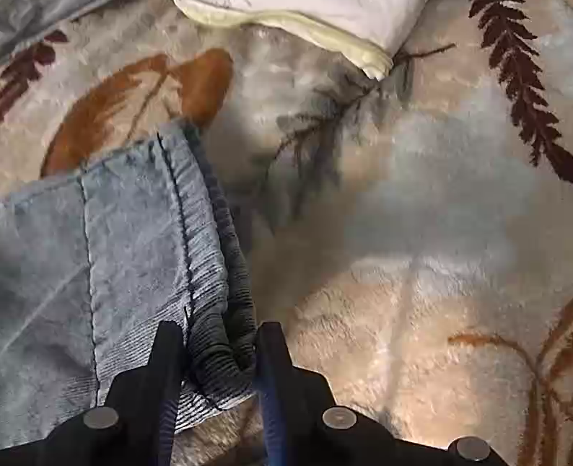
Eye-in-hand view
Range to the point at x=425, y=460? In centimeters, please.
Roughly 7.3 centimeters.
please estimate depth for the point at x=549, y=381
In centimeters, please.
Maybe 15.1 centimeters.
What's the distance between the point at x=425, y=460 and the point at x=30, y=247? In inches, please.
I get 7.8 inches.
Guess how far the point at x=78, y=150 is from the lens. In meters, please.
It's 0.241 meters away.
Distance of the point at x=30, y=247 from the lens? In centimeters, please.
It's about 19.5 centimeters away.
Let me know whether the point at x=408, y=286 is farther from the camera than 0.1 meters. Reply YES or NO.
YES
